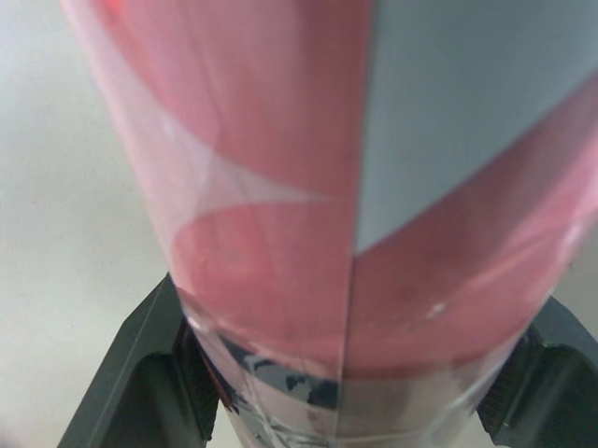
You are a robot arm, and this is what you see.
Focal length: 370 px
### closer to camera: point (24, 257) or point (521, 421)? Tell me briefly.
That's point (521, 421).

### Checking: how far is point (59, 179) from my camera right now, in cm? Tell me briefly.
Estimated at 11.4 cm.

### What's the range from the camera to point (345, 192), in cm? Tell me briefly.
About 6.6 cm from the camera.

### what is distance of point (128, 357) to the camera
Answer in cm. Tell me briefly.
6.2 cm, roughly.

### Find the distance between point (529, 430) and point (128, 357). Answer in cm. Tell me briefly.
7.1 cm

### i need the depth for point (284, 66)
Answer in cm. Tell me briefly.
Estimated at 5.9 cm.

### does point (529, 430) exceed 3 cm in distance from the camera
Yes

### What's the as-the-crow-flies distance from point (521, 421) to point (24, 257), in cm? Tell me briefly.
About 14.0 cm apart.

